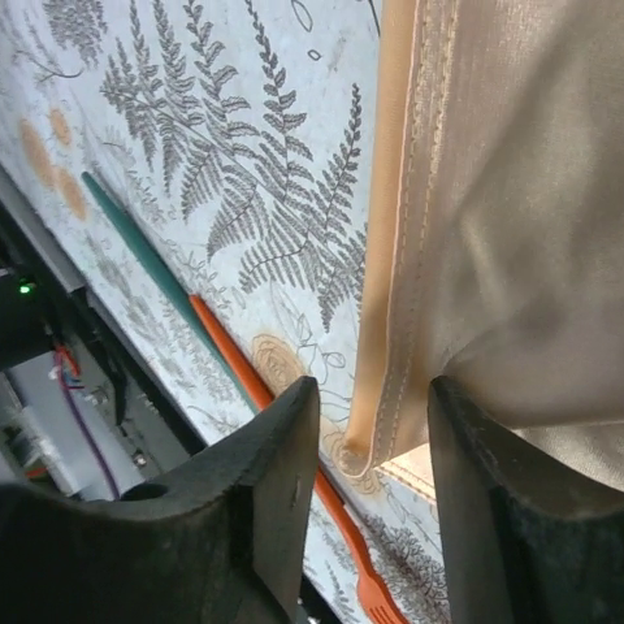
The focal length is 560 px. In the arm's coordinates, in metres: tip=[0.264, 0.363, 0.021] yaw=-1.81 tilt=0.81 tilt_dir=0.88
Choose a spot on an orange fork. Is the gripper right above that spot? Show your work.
Orange fork: pixel (372, 590)
Spot straight below the gripper: (388, 377)
Error right in the image ≈ -0.006 m
Error up in the image ≈ -0.101 m
Image right, in the arm's axes = (cos(yaw), sin(yaw)) = (cos(-1.81), sin(-1.81)) = (-0.237, -0.972)
Image up, in the arm's axes = (-sin(yaw), cos(yaw)) = (0.972, -0.237)
Move = error right * image right + error up * image up = -0.006 * (-0.237, -0.972) + (-0.101) * (0.972, -0.237) = (-0.097, 0.030) m
New position = tip + move = (0.264, 0.363) + (-0.097, 0.030) = (0.167, 0.393) m
Distance to move = sqrt((-0.097)^2 + 0.030^2) = 0.102 m
Lined up (within 0.02 m)? 0.102 >= 0.02, so no
